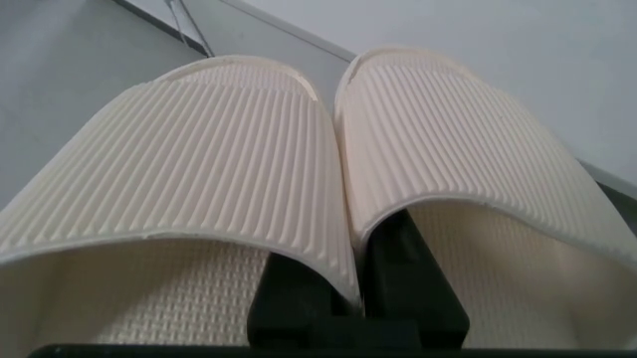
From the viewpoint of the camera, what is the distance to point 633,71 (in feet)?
0.774

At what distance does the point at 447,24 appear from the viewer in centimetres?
27.9

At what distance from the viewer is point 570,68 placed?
243 millimetres

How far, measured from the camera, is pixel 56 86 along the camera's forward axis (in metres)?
1.552

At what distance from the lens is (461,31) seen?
27.4 cm

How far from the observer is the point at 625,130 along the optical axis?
0.709 ft

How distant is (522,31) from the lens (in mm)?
265

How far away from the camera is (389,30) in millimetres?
292
